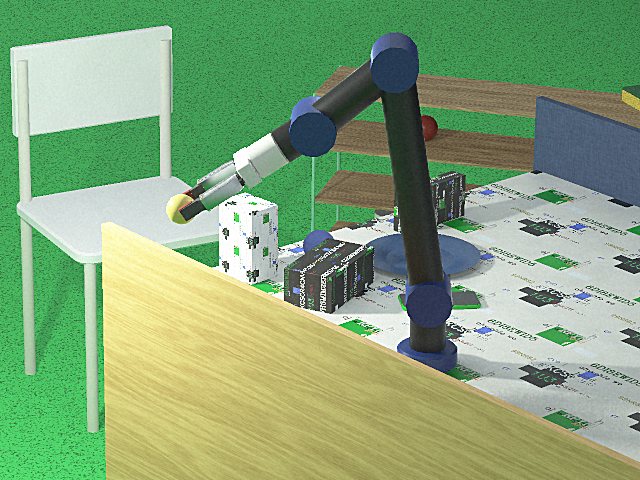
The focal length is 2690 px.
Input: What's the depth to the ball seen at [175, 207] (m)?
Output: 4.88 m
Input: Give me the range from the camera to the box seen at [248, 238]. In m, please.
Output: 5.33 m
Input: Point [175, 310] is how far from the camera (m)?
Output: 5.11 m
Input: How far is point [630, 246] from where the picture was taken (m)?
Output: 5.59 m
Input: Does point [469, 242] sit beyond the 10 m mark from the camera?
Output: no
